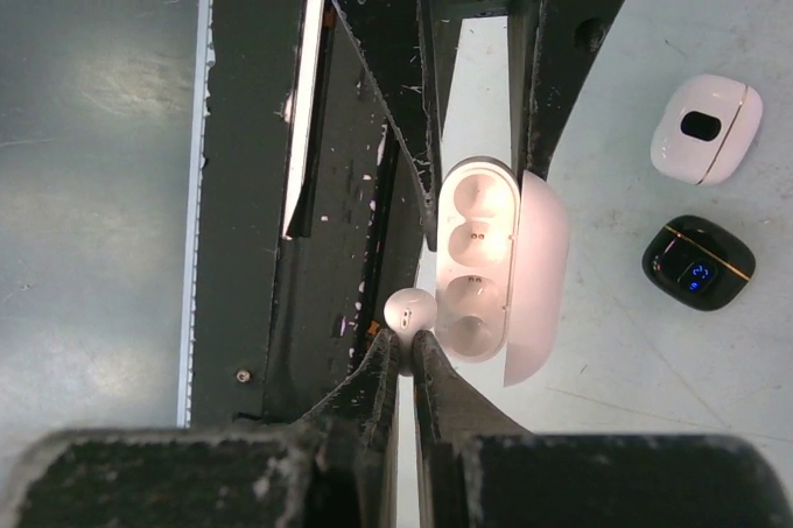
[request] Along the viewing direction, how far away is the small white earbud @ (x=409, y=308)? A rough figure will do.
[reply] 0.14 meters.
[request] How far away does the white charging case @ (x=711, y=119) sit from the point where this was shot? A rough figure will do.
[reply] 0.25 meters.
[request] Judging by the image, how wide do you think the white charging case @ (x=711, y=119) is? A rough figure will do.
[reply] 0.05 meters.
